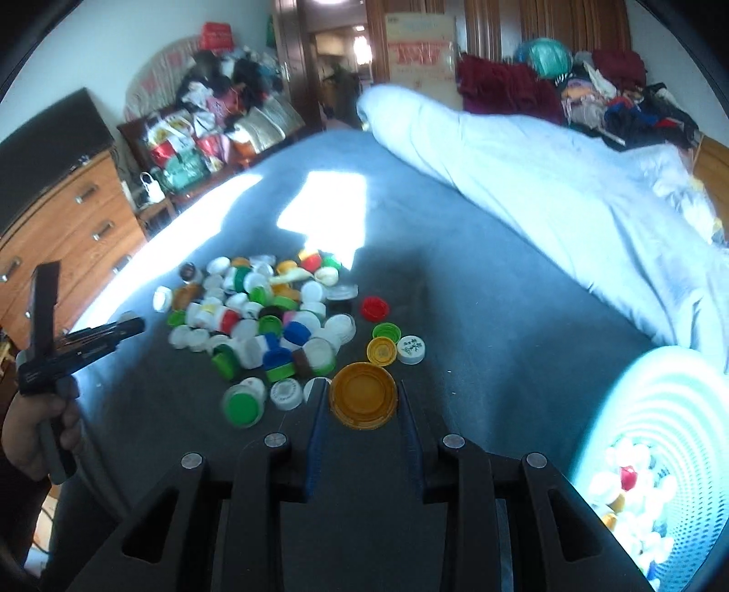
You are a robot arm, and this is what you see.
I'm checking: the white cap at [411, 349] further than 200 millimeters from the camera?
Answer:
Yes
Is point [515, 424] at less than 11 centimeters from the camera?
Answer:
No
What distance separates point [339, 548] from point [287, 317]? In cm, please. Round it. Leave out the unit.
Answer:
24
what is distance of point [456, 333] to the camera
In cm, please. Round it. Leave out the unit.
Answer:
31
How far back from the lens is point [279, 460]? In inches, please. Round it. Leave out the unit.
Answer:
3
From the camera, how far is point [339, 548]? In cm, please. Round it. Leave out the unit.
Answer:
16
